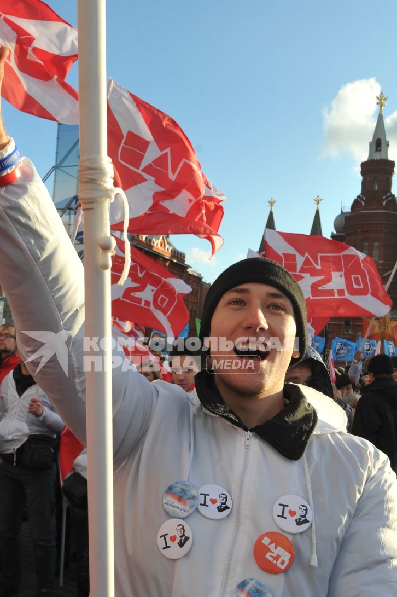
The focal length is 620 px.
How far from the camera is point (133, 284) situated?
7.78 metres

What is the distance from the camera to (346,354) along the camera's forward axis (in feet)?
85.3

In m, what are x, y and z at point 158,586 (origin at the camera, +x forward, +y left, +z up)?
(1.40, 0.09, -0.68)

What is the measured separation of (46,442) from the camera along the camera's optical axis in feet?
17.3

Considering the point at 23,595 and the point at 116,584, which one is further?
the point at 23,595

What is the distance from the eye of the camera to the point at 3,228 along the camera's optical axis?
1.15 metres

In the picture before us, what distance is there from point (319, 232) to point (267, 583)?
7576 cm

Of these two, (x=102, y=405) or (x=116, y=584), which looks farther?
(x=116, y=584)

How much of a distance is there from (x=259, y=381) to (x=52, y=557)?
14.5 feet

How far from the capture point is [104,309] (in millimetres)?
1017

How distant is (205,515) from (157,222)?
534 cm

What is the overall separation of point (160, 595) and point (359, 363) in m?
25.9

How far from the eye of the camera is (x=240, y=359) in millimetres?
1641

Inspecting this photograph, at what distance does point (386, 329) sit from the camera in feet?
86.6

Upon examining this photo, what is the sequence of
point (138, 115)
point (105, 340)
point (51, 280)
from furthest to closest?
point (138, 115) > point (51, 280) > point (105, 340)

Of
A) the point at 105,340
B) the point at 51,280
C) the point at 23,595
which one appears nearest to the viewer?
the point at 105,340

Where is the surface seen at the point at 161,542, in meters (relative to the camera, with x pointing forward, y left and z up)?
(1.41, 0.09, -0.58)

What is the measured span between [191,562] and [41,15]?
15.8ft

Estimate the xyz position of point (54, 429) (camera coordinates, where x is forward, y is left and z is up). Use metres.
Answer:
(5.27, 1.26, -1.15)

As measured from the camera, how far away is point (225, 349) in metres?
1.69

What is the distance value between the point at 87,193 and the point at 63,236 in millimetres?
224

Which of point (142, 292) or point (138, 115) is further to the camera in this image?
point (142, 292)

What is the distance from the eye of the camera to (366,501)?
4.93 ft
